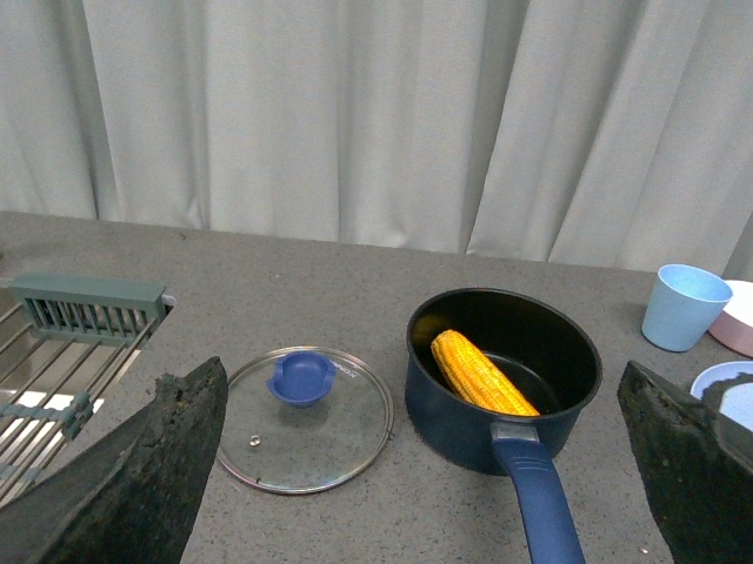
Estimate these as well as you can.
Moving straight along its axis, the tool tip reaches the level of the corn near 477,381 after 23.5 centimetres.
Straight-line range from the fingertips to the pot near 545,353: 40.8 centimetres.
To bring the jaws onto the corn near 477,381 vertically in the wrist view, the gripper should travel 20.6 centimetres down.
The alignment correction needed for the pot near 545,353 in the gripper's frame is 16.2 centimetres to the right and 22.6 centimetres down.
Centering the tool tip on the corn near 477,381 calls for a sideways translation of 7.8 centimetres to the right.
